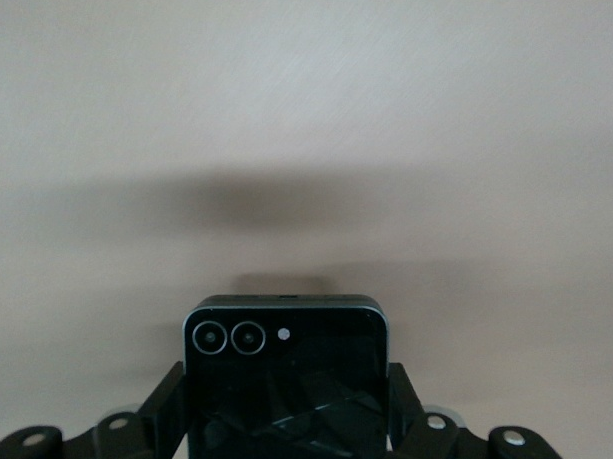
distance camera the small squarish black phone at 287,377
13.3 centimeters
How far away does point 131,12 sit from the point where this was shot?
16.2 centimeters
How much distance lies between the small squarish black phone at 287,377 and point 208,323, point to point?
3.3 centimeters
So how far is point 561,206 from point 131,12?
21.7 centimeters
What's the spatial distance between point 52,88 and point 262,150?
9.4 centimeters
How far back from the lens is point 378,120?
17.7 centimeters
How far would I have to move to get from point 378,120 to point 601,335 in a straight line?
17.0 centimeters
